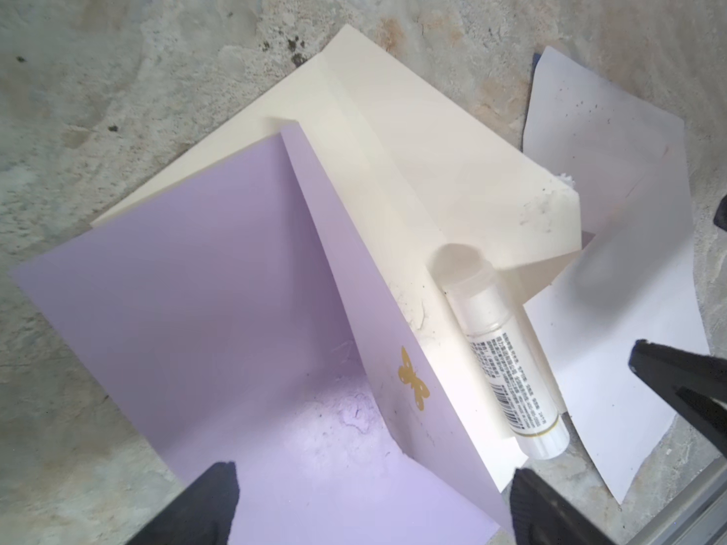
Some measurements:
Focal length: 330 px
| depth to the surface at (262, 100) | 5.5 in. |
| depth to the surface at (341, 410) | 5.9 in. |
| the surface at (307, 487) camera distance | 5.8 in. |
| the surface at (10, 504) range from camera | 4.7 in. |
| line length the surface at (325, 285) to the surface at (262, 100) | 3.0 in. |
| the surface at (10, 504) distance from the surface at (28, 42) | 6.0 in. |
